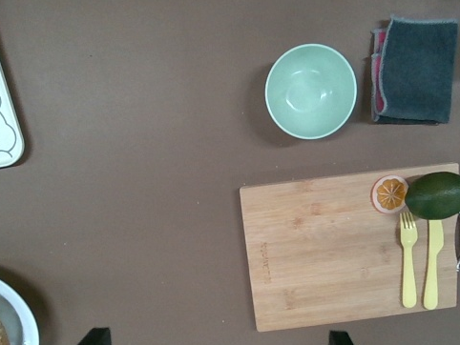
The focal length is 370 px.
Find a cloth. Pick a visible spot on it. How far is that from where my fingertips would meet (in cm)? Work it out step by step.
Where the fingertips would meet: pixel (223, 339), depth ≈ 16.4 cm
Cloth: pixel (413, 51), depth ≈ 50.4 cm
Forward = object depth - fingertip depth = 50.4 - 16.4 = 34.0 cm
Right of the fingertips ≈ 23.9 cm
Down from the fingertips ≈ -27.1 cm
Distance = √(forward² + right² + down²) = √(34.0² + 23.9² + (-27.1)²) = 49.6 cm
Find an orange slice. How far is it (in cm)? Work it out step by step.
Pixel: (390, 189)
Edge pixels: (385, 213), (392, 175)
Size in the image = √((392 - 385)² + (213 - 175)²) = 39 px
Real size ≈ 5.8 cm
Distance = focal length · real size / size in the image = 370 · 5.8 / 39 = 55.0 cm
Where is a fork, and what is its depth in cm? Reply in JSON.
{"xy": [407, 222], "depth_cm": 55.5}
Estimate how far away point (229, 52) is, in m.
0.515
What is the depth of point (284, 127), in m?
0.496
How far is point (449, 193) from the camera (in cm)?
49.1
